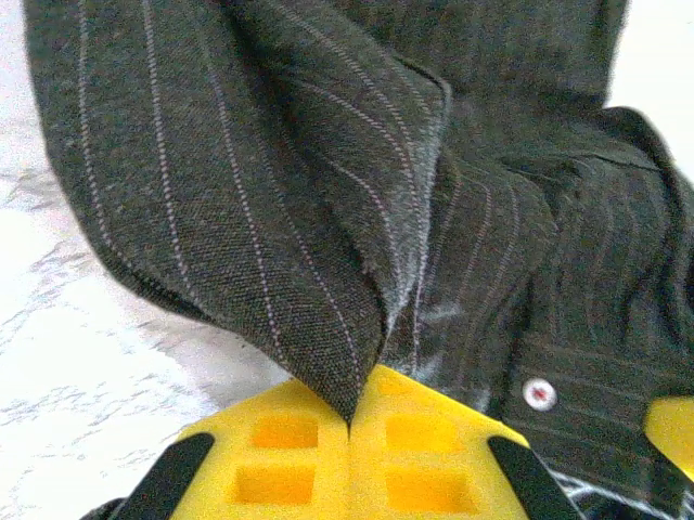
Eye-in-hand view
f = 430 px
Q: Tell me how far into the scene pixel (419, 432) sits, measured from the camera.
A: 72 mm
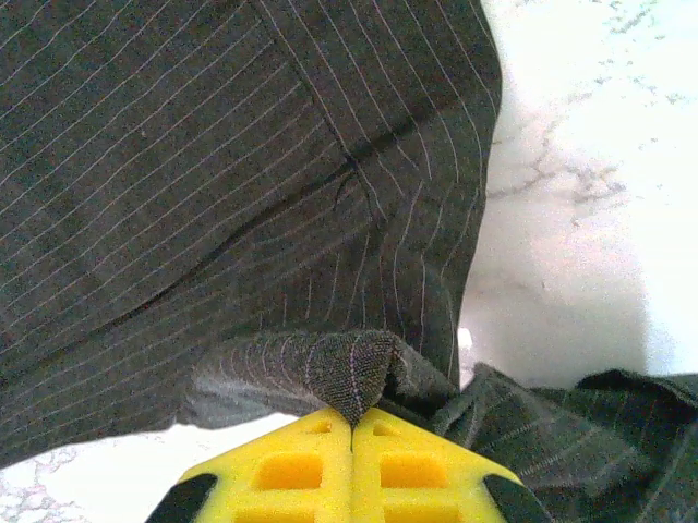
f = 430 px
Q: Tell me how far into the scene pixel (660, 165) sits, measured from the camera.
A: 200 mm
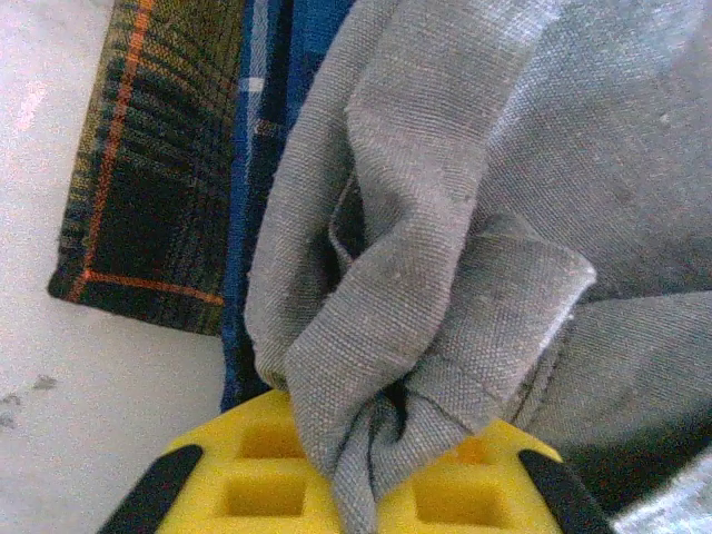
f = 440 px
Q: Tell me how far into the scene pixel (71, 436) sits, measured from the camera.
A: 94 mm
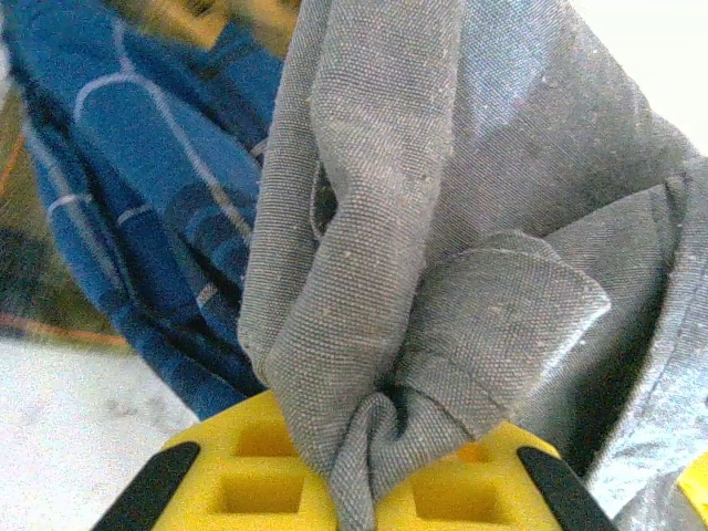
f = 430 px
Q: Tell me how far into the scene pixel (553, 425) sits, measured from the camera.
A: 113 mm
